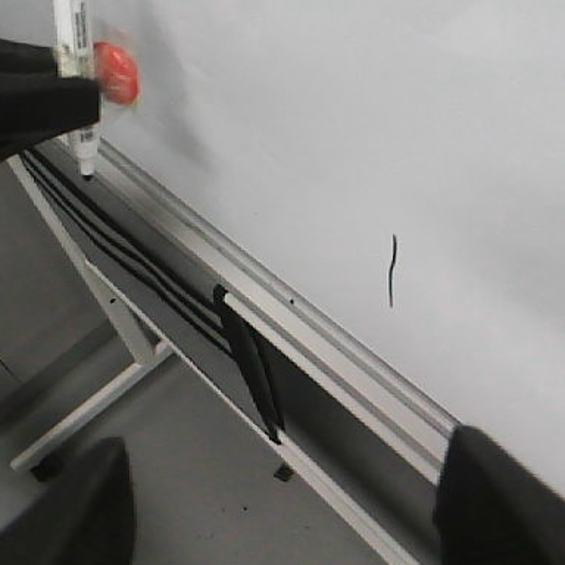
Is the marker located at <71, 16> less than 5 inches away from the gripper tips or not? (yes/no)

no

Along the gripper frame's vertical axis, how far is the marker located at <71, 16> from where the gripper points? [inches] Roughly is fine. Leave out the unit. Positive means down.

-3

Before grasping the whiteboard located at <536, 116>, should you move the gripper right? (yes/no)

yes

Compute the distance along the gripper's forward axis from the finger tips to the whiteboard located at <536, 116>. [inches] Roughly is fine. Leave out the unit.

4

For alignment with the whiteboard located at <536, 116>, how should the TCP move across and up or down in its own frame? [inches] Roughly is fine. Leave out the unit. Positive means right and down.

[3, -2]

